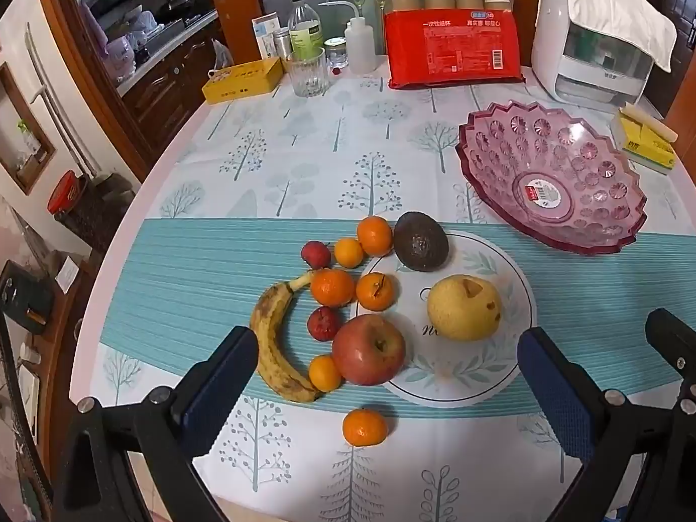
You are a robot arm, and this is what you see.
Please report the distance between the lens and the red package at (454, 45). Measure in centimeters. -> 48.9cm.
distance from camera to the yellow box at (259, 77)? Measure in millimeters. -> 564mm.
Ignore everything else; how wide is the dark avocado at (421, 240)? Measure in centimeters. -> 5.6cm.
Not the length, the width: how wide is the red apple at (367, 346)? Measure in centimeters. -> 6.3cm.
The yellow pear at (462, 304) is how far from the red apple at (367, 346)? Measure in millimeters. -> 91mm.
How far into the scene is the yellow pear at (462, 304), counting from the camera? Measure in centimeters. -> 26.3cm.
